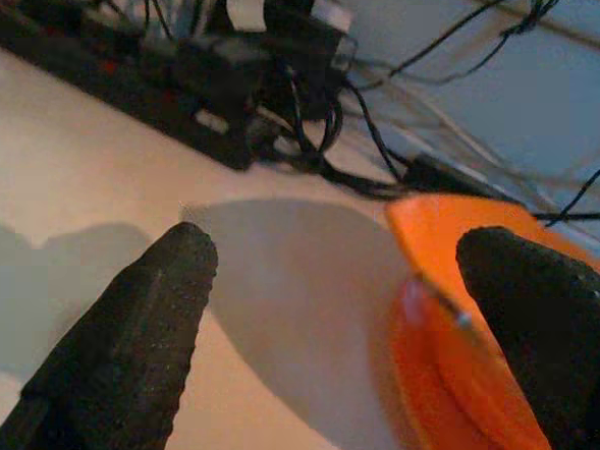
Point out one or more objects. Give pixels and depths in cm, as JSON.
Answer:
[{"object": "plugs", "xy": [246, 2], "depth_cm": 41.9}]

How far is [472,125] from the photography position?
1.488 ft

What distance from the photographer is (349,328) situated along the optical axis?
20.2cm

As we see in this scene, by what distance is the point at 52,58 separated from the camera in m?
0.31

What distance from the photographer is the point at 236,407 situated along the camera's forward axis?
5.77 inches

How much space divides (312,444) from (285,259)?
107 millimetres

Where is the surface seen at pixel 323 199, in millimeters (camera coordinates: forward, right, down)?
(328, 19, -20)

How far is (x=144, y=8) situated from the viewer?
0.47 m

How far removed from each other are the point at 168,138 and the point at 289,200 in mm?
102

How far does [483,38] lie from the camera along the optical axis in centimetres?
42.4

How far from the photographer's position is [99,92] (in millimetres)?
306

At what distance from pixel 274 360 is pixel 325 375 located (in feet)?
0.07

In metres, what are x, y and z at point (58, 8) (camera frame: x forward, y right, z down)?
(0.316, -0.185, -0.166)

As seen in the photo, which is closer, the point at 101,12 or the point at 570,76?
the point at 101,12

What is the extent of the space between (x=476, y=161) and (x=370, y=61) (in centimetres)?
17.6

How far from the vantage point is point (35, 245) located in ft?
0.57

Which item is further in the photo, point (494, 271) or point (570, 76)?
point (570, 76)

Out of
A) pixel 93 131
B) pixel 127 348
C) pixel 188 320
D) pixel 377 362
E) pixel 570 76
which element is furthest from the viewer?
pixel 570 76
